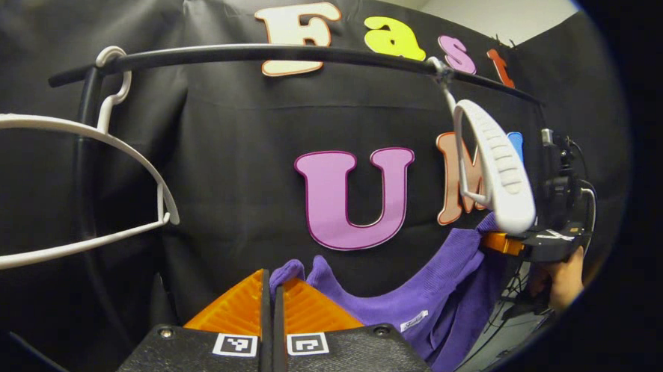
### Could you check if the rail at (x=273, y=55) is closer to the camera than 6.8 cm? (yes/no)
no

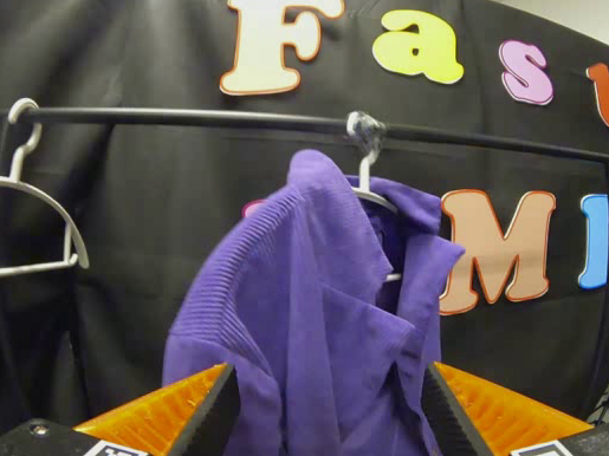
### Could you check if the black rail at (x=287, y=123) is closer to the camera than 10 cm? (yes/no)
no

